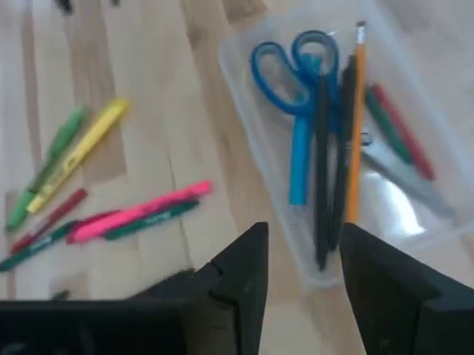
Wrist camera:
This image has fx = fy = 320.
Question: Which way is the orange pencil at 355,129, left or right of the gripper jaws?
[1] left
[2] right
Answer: 2

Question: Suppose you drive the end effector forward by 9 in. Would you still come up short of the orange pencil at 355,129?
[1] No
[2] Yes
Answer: 1

